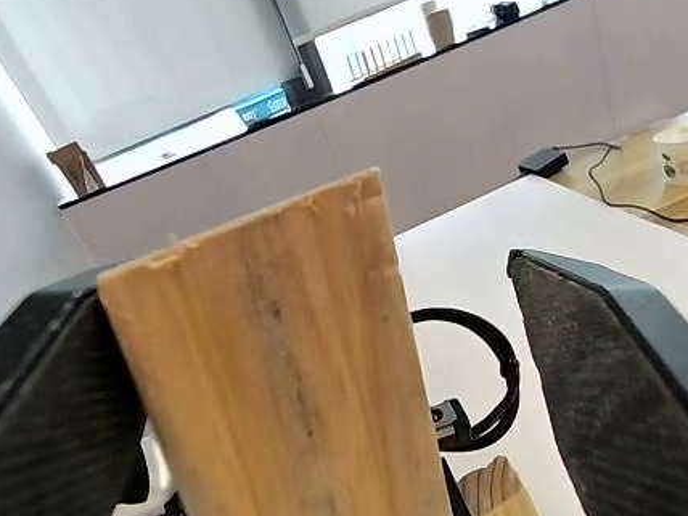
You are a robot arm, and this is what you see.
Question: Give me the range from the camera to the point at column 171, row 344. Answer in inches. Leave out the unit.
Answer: 2.6

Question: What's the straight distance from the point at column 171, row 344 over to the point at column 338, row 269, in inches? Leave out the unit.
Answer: 1.1

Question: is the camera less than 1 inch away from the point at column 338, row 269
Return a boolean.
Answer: False

